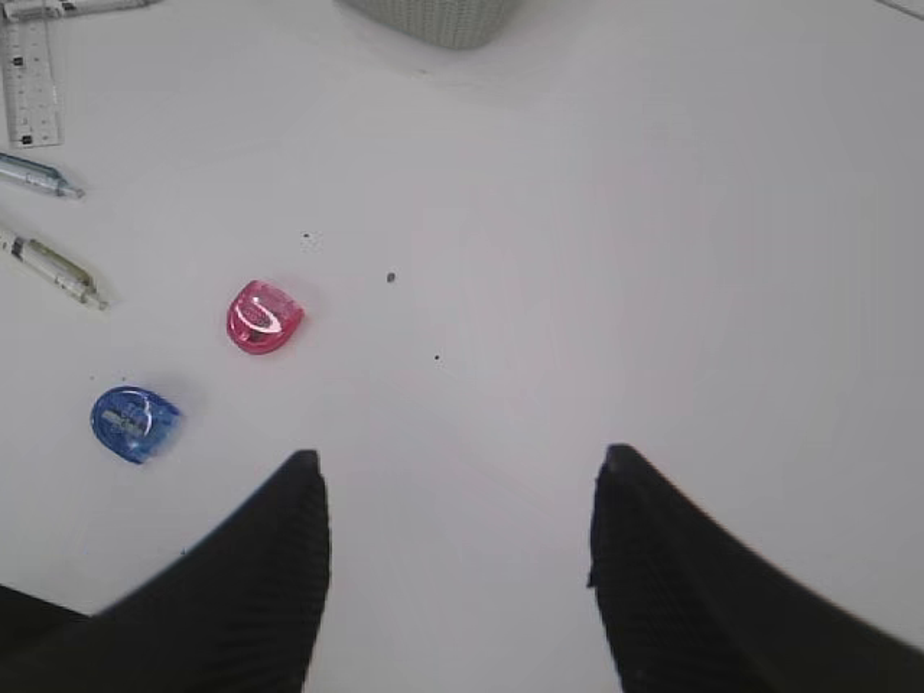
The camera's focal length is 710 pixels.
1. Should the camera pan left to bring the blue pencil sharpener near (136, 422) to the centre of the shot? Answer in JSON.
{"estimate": "yes"}
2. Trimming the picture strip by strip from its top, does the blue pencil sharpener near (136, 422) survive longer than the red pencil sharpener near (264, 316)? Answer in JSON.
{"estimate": "yes"}
